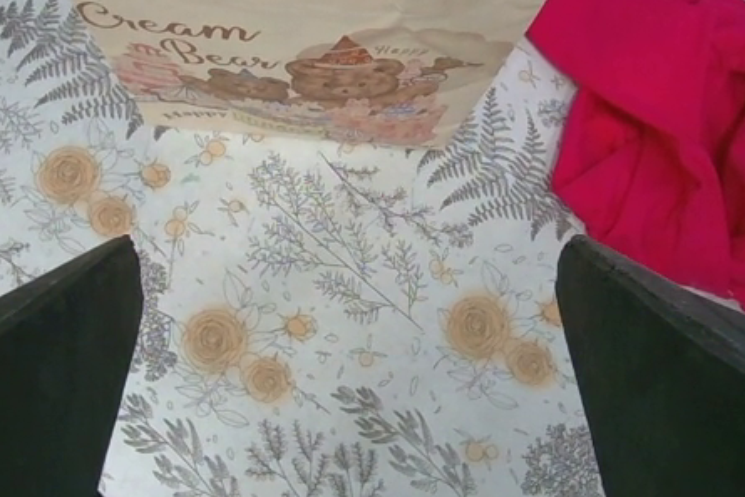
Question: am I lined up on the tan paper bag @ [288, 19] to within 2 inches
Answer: No

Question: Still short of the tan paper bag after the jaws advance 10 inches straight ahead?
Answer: No

